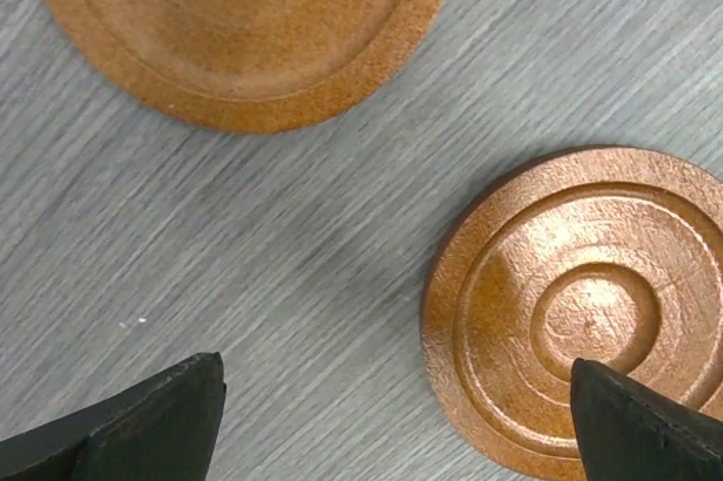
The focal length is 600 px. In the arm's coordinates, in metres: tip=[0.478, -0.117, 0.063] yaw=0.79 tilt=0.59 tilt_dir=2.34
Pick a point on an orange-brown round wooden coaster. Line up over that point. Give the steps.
Orange-brown round wooden coaster: at (605, 265)
Where the gripper would land: (395, 316)
Offset right in the picture ≈ 0.064 m
Offset up in the picture ≈ 0.017 m
Picture right, in the arm's axes = (cos(yaw), sin(yaw)) = (cos(0.79), sin(0.79)) = (0.704, 0.710)
Picture up, in the arm's axes = (-sin(yaw), cos(yaw)) = (-0.710, 0.704)
Move = offset right × picture right + offset up × picture up = 0.064 × (0.704, 0.710) + 0.017 × (-0.710, 0.704) = (0.033, 0.057) m
Target = tip + move = (0.478, -0.117) + (0.033, 0.057) = (0.511, -0.060) m
Length of the move = √(0.033² + 0.057²) = 0.066 m
Lined up to begin with (within 0.02 m)? 0.066 ≥ 0.02, so no
